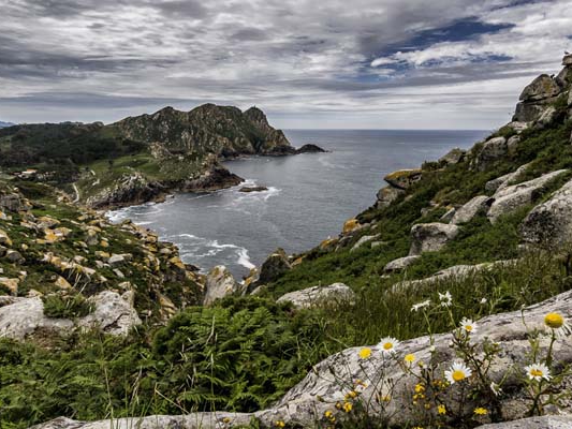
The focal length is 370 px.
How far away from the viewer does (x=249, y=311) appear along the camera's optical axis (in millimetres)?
5222

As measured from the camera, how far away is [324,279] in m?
22.8

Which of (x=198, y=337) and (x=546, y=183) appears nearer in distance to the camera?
(x=198, y=337)

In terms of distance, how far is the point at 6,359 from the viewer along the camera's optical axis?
6.22m

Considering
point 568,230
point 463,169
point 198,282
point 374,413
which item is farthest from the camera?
point 198,282

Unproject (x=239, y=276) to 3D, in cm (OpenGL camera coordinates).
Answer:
(-670, -929, -5614)

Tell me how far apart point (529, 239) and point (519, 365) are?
39.5ft

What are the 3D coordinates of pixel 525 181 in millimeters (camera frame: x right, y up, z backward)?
(13106, 1782, -18966)

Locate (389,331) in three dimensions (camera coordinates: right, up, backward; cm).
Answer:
(120, -136, -417)

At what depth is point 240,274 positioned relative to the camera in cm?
5746

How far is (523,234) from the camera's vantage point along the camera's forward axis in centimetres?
1271

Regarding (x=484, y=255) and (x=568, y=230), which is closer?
(x=568, y=230)

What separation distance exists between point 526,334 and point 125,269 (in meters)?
35.8

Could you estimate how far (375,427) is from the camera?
7.84ft

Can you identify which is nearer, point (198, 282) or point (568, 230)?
point (568, 230)

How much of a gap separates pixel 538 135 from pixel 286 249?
148ft

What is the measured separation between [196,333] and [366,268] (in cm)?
1739

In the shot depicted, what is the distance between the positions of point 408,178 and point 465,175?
31.5 ft

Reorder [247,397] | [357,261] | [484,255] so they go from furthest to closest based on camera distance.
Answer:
[357,261]
[484,255]
[247,397]

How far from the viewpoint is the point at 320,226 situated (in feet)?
246

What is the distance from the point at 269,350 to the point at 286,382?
76 cm

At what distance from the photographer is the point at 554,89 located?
34099mm

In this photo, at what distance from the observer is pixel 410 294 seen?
553cm
